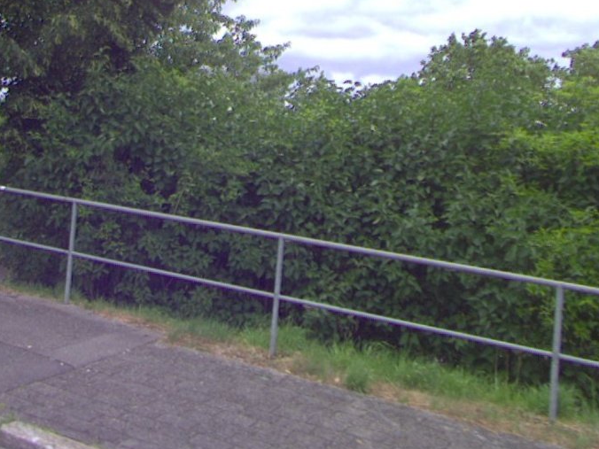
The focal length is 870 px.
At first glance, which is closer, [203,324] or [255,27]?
[203,324]

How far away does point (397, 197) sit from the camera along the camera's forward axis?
8957 millimetres

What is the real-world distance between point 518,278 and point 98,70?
468 centimetres

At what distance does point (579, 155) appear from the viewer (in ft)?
26.7

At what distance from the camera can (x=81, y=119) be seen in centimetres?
928

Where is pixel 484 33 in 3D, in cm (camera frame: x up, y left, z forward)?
(1083, -1061, 5271)

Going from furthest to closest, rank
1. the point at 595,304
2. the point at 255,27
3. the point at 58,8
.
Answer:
the point at 255,27
the point at 58,8
the point at 595,304

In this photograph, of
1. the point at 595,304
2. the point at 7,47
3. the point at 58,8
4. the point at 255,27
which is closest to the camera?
the point at 595,304

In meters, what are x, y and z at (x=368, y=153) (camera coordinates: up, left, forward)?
(0.70, -0.68, 9.15)

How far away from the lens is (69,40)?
896 cm

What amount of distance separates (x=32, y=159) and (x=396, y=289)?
383 centimetres

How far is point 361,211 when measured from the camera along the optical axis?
9.24m

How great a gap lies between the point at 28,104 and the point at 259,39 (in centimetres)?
1032

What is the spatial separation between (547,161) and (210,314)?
3.54 m

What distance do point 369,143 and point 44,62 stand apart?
3.53 m

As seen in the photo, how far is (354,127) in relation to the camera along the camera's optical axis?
379 inches

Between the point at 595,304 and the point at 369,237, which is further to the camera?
the point at 369,237

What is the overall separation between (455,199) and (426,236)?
614 mm

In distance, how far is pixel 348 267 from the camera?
9.07 metres

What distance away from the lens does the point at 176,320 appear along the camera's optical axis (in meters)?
8.89

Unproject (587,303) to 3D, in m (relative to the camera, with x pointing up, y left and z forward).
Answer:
(-0.59, -2.27, 7.49)

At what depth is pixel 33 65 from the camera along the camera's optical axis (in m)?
8.59

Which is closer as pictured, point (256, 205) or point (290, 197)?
point (290, 197)
